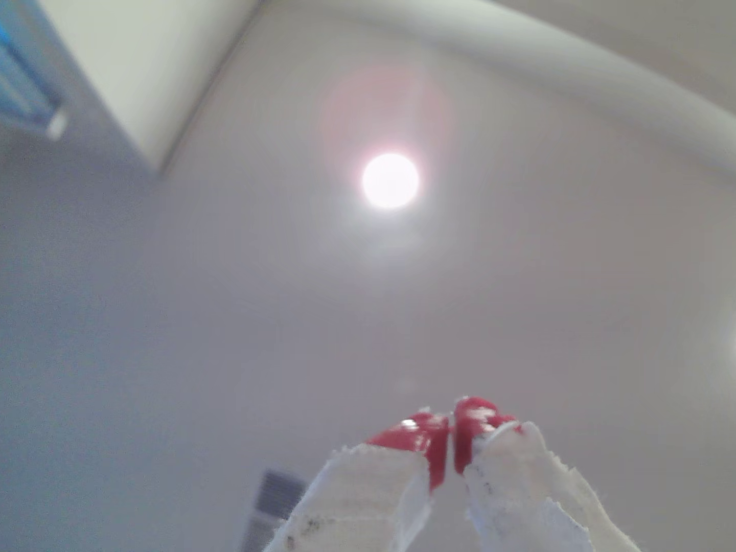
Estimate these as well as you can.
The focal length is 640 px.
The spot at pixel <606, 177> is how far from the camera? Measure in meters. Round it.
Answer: It's roughly 0.81 meters from the lens.
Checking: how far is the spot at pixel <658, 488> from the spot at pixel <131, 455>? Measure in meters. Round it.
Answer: They're about 0.69 meters apart.
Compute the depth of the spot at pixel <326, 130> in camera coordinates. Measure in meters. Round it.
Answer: It's 0.83 meters away.
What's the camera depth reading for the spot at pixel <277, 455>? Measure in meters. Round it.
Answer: Its depth is about 0.74 meters.
